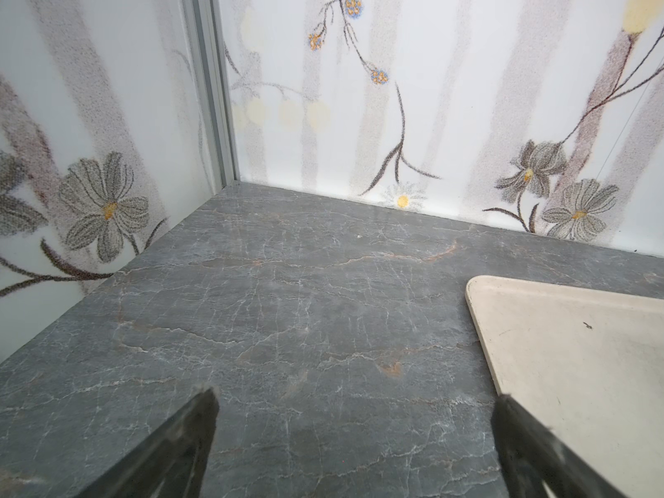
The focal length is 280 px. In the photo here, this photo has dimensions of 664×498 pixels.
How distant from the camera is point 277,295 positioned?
0.275m

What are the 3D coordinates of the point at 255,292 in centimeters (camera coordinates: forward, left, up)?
(27.6, 7.3, -3.9)

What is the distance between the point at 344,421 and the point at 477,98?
41.0 cm

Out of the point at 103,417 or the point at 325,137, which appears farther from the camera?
the point at 325,137

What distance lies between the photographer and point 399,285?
29.3 centimetres

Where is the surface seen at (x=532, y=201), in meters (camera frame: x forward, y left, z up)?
(0.424, -0.322, 0.071)

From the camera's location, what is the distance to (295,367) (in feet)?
0.714

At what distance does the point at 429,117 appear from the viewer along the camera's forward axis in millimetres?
401

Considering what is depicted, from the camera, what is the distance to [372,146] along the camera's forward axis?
0.439 m

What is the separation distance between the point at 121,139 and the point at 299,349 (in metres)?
0.289

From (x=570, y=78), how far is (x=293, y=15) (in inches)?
14.72

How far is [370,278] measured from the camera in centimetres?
30.0

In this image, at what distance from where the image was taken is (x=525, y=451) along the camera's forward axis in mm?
69

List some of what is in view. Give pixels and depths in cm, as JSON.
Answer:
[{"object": "bare grey table", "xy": [289, 302], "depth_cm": 26.8}]

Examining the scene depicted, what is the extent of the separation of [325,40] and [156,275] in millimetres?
348

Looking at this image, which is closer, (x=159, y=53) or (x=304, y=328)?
(x=304, y=328)

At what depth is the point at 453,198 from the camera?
1.473 feet

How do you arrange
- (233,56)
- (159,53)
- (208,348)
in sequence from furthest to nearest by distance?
(233,56)
(159,53)
(208,348)
